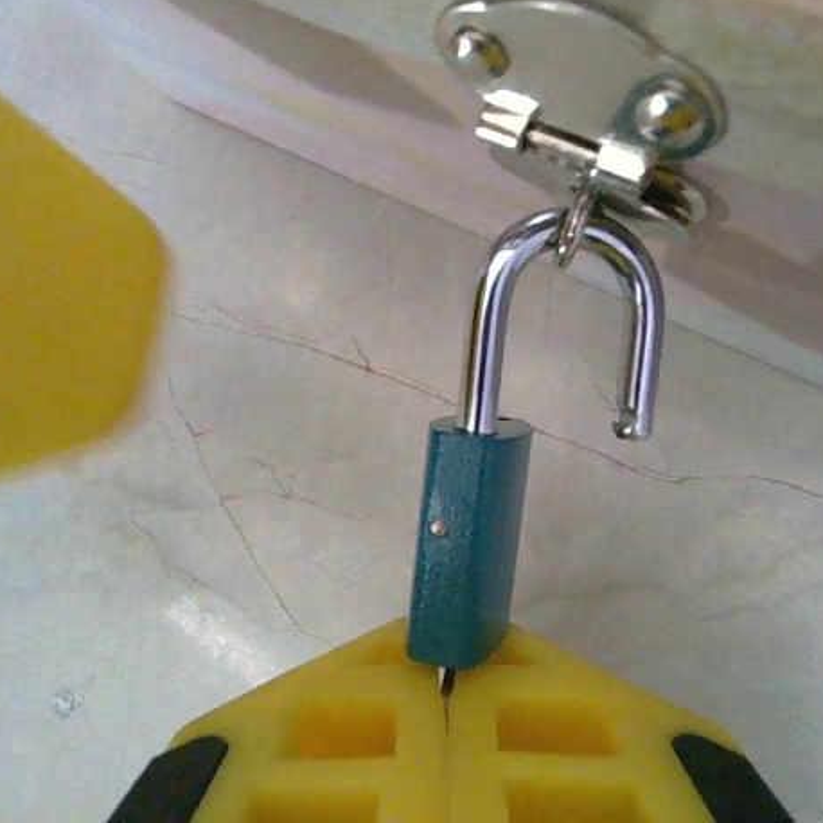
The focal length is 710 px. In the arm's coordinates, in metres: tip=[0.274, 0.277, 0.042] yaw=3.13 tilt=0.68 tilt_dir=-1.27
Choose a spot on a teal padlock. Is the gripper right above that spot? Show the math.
Teal padlock: pixel (471, 536)
Where the gripper would land: (490, 627)
Offset right in the image ≈ 0.008 m (measured parallel to the ground, though from here the point appears left of the landing spot)
Offset up in the image ≈ 0.017 m
Image right, in the arm's axes = (cos(yaw), sin(yaw)) = (cos(3.13), sin(3.13)) = (-1.000, 0.012)
Image up, in the arm's axes = (-sin(yaw), cos(yaw)) = (-0.012, -1.000)
Move = offset right * image right + offset up * image up = 0.008 * (-1.000, 0.012) + 0.017 * (-0.012, -1.000) = (-0.008, -0.017) m
Target = tip + move = (0.274, 0.277) + (-0.008, -0.017) = (0.266, 0.260) m
Length of the move = sqrt((-0.008)^2 + (-0.017)^2) = 0.019 m
Lined up (within 0.02 m)? 0.019 < 0.02, so yes
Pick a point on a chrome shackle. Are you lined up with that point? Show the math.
Chrome shackle: pixel (498, 320)
Where the gripper would land: (490, 627)
Offset right in the image ≈ 0.013 m
Offset up in the image ≈ 0.038 m
Image right, in the arm's axes = (cos(yaw), sin(yaw)) = (cos(3.13), sin(3.13)) = (-1.000, 0.012)
Image up, in the arm's axes = (-sin(yaw), cos(yaw)) = (-0.012, -1.000)
Move = offset right * image right + offset up * image up = 0.013 * (-1.000, 0.012) + 0.038 * (-0.012, -1.000) = (-0.013, -0.038) m
Target = tip + move = (0.274, 0.277) + (-0.013, -0.038) = (0.261, 0.239) m
Length of the move = sqrt((-0.013)^2 + (-0.038)^2) = 0.040 m
Lined up (within 0.02 m)? 0.040 >= 0.02, so no
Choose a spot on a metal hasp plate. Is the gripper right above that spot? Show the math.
Metal hasp plate: pixel (579, 69)
Where the gripper would land: (490, 627)
Offset right in the image ≈ 0.022 m
Offset up in the image ≈ 0.051 m
Image right, in the arm's axes = (cos(yaw), sin(yaw)) = (cos(3.13), sin(3.13)) = (-1.000, 0.012)
Image up, in the arm's axes = (-sin(yaw), cos(yaw)) = (-0.012, -1.000)
Move = offset right * image right + offset up * image up = 0.022 * (-1.000, 0.012) + 0.051 * (-0.012, -1.000) = (-0.023, -0.051) m
Target = tip + move = (0.274, 0.277) + (-0.023, -0.051) = (0.251, 0.226) m
Length of the move = sqrt((-0.023)^2 + (-0.051)^2) = 0.056 m
Lined up (within 0.02 m)? 0.056 >= 0.02, so no
